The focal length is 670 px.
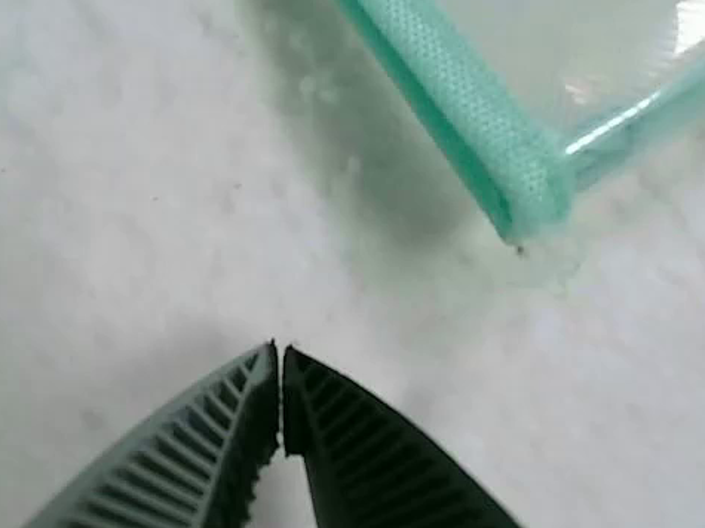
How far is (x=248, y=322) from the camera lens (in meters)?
0.144

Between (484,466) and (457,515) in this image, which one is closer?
(457,515)

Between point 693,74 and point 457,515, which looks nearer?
point 457,515

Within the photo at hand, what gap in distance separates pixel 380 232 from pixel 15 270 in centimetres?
8.4

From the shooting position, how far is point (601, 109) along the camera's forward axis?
14.3cm

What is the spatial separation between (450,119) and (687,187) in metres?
0.059

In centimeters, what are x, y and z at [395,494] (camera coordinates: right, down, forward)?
(0.6, 3.1, 9.3)

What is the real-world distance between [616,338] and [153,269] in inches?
3.86

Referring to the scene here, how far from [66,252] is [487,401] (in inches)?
3.86

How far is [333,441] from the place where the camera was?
0.103 m

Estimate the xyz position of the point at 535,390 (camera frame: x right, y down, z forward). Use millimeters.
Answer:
(36, 25, 137)

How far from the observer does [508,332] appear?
0.456 feet

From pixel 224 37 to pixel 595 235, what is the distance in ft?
0.308

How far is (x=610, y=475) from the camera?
13.3 centimetres

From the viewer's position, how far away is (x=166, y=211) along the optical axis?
15.0 cm

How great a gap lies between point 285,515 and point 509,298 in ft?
0.207

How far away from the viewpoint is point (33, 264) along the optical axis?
0.151m

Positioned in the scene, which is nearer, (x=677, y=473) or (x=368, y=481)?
(x=368, y=481)

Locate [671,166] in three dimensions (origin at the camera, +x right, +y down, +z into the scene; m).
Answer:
(0.065, -0.020, 0.141)

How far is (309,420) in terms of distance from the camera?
0.351 feet

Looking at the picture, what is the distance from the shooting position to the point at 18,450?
0.474ft
